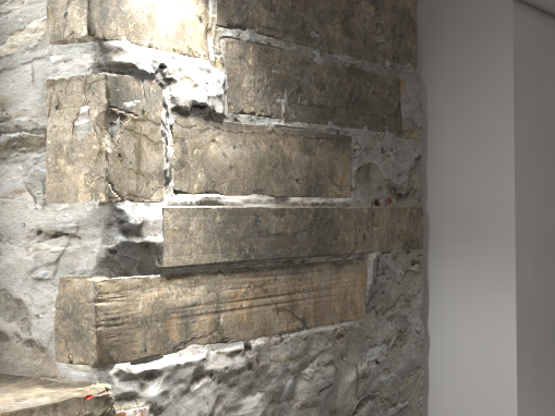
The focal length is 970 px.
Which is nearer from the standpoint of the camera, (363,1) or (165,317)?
(165,317)

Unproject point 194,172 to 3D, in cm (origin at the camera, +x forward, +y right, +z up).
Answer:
(206, -18, 8)

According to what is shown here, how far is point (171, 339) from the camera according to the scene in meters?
1.99

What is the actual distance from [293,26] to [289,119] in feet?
0.75

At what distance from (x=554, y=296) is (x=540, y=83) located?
67cm

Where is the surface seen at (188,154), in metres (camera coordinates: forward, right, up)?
(2.04, -0.19, 0.11)

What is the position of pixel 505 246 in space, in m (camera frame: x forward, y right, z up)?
(2.79, 0.66, -0.11)

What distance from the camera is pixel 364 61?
2.64m

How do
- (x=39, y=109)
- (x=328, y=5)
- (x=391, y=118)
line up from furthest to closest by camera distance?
(x=391, y=118), (x=328, y=5), (x=39, y=109)

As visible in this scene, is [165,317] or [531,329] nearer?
[165,317]

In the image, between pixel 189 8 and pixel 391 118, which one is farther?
pixel 391 118

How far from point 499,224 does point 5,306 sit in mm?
1459

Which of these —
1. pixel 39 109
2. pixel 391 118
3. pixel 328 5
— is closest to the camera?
pixel 39 109

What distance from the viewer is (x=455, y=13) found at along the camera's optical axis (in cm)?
288

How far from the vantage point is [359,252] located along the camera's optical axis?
261 cm

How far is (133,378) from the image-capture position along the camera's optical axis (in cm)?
189

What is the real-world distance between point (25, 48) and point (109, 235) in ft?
1.39

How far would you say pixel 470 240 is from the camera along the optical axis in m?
2.85

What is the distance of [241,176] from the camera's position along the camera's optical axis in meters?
2.19

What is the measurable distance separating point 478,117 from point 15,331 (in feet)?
4.97

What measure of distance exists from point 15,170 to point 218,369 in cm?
60

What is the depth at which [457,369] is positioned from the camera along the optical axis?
2875 millimetres

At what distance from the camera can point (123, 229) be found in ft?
6.16
